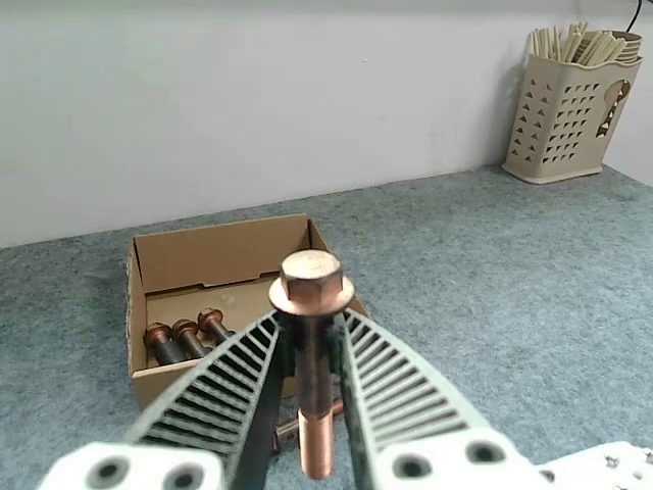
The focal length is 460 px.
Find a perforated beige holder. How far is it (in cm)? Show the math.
Pixel: (566, 107)
Endpoints: (557, 180), (583, 66)
Span in the image = √((583 − 557)² + (180 − 66)²) = 117 px
Physical span ≈ 15.6 cm
Depth = focal length × physical span ÷ span in the image = 460 × 15.6 ÷ 117 = 61.3 cm
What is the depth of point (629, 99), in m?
0.714
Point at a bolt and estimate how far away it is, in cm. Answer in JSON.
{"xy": [313, 369], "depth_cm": 12.4}
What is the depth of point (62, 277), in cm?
41.3
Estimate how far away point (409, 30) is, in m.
0.523
